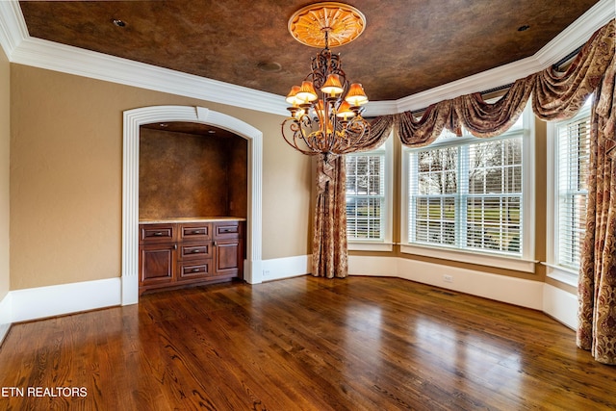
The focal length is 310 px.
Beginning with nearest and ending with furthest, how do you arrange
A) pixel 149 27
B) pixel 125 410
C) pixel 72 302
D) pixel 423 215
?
pixel 125 410 < pixel 149 27 < pixel 72 302 < pixel 423 215

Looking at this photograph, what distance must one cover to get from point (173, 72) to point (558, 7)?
4.06m

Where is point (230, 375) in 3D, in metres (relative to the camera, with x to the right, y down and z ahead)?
(-0.57, 1.26, 2.28)

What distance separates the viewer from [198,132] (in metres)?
5.49

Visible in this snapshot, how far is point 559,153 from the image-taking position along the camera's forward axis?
135 inches

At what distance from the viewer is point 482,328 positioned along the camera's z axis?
124 inches

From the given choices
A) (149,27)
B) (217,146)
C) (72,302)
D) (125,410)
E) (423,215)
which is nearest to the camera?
(125,410)

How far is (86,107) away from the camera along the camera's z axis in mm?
3529

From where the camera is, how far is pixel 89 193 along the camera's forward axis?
11.7ft

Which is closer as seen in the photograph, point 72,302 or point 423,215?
point 72,302

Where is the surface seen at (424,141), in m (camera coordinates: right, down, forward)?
(1.73, -0.95, 4.58)

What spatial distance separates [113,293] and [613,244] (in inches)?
195

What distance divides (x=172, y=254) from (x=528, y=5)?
15.8ft

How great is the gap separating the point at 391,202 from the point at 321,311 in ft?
7.91

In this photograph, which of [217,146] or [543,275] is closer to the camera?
[543,275]

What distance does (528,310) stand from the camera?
3672 millimetres

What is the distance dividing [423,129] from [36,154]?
189 inches

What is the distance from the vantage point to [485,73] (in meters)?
3.90

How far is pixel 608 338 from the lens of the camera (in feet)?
7.98

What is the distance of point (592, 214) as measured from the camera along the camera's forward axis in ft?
8.78

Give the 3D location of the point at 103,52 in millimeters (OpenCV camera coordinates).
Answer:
(-2275, -1702, 3443)

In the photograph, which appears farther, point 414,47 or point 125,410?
point 414,47

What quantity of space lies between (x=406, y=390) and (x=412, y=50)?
3228mm
